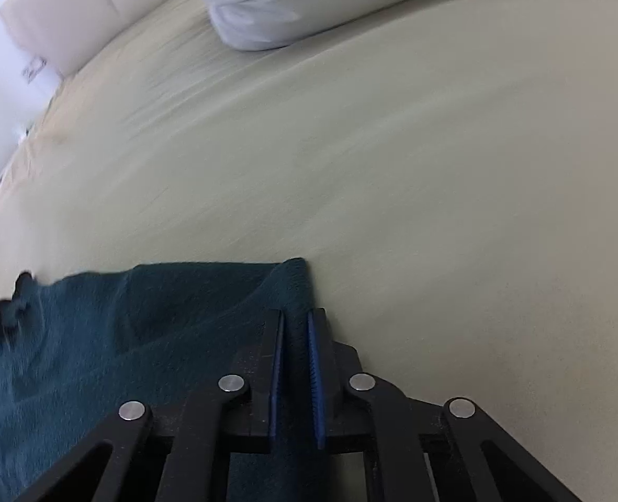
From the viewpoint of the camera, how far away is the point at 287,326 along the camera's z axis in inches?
4.41

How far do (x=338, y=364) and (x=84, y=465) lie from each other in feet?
0.23

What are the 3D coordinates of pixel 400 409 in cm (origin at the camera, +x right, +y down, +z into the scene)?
(2.1, 3.6, 6.5)

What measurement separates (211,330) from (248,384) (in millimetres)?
56

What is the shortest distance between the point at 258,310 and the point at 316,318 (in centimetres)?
2.9

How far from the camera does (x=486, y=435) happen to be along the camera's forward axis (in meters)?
0.06

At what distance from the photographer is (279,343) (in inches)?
3.71

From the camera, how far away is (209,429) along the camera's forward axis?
57mm

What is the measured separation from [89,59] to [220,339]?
149.1cm

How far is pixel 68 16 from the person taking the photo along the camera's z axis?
76.0 centimetres

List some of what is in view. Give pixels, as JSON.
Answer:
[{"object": "sweater", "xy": [105, 335]}]

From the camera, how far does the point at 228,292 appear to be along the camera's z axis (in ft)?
0.43

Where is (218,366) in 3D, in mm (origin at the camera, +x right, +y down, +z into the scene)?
(-34, 45, 115)

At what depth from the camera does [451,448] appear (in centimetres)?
5.6

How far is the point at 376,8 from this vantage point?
20.0 centimetres
